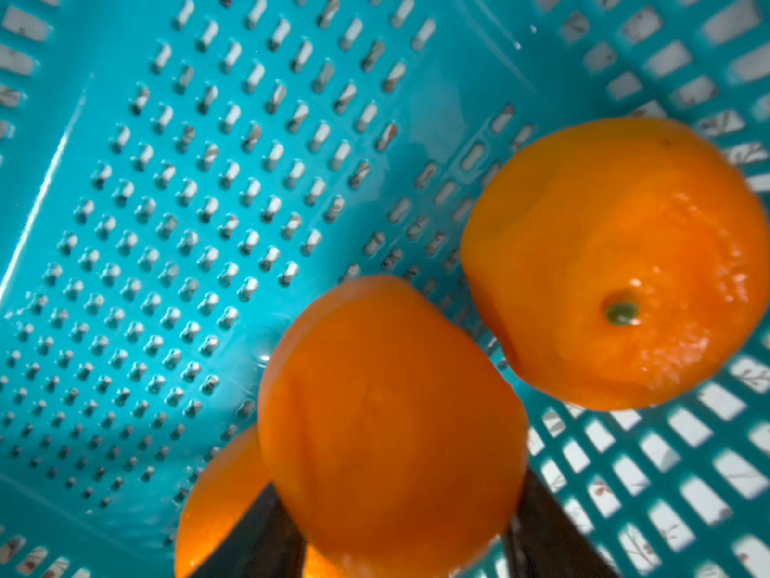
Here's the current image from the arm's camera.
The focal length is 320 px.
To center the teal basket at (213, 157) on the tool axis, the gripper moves 7.1 centimetres left and 7.4 centimetres up.
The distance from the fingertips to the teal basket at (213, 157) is 11.8 centimetres.
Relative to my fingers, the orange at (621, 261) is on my right.
